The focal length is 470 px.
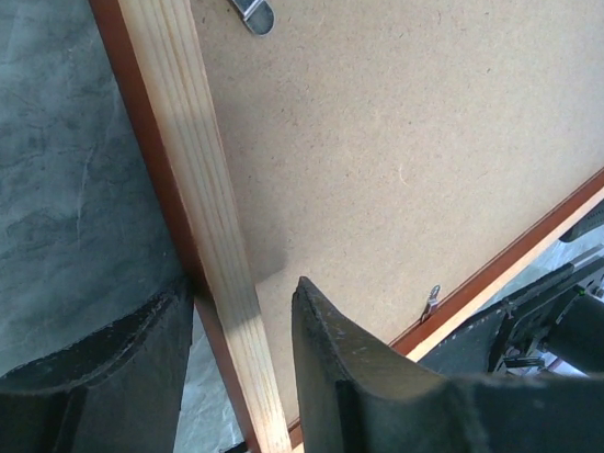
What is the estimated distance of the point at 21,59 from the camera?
9.1 centimetres

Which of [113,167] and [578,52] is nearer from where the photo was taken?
[113,167]

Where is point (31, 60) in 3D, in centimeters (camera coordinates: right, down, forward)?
(-5.6, -3.4, 9.3)

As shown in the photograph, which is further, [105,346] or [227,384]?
[227,384]

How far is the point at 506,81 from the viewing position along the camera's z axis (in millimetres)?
205

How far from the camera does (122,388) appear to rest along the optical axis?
0.238 ft

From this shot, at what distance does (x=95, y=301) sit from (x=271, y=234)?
57mm

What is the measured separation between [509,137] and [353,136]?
0.108 metres

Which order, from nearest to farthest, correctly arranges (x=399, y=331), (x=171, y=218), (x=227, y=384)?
(x=171, y=218) < (x=227, y=384) < (x=399, y=331)

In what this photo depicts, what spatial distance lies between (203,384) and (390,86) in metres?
0.127

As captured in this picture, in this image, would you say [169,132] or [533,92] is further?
[533,92]

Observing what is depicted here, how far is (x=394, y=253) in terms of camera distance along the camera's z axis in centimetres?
20.8

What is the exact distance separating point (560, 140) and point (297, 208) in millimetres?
187

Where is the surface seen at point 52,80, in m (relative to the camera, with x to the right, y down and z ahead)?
(-0.054, -0.031, 0.097)

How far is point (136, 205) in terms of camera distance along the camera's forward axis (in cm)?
12.4

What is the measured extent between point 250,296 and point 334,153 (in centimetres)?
5.3

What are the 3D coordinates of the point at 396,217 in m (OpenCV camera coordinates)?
(0.038, -0.004, 0.196)

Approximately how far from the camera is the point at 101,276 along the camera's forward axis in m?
0.127

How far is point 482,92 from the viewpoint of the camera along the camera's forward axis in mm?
197

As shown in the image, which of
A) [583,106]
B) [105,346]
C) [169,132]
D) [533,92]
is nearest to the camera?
[105,346]

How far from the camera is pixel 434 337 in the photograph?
25.8 centimetres

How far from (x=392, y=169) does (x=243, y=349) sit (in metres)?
0.085

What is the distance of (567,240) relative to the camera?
1.159 feet
